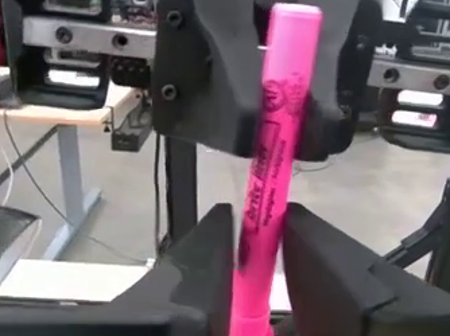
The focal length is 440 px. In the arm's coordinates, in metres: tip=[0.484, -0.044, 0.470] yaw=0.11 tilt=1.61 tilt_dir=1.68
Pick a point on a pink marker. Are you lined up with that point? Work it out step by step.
Pink marker: at (295, 18)
Spot straight below the gripper: (260, 226)
Offset right in the image ≈ 0.002 m
Offset up in the image ≈ -0.002 m
Image right, in the arm's axes = (cos(yaw), sin(yaw)) = (cos(0.11), sin(0.11)) = (0.994, 0.110)
Image up, in the arm's axes = (-sin(yaw), cos(yaw)) = (-0.110, 0.994)
Move = offset right × image right + offset up × image up = 0.002 × (0.994, 0.110) + (-0.002) × (-0.110, 0.994) = (0.002, -0.002) m
Goal = tip + move = (0.484, -0.044) + (0.002, -0.002) = (0.486, -0.046) m
Distance to move = √(0.002² + (-0.002)²) = 0.003 m
Lined up (within 0.02 m)? 0.003 < 0.02, so yes
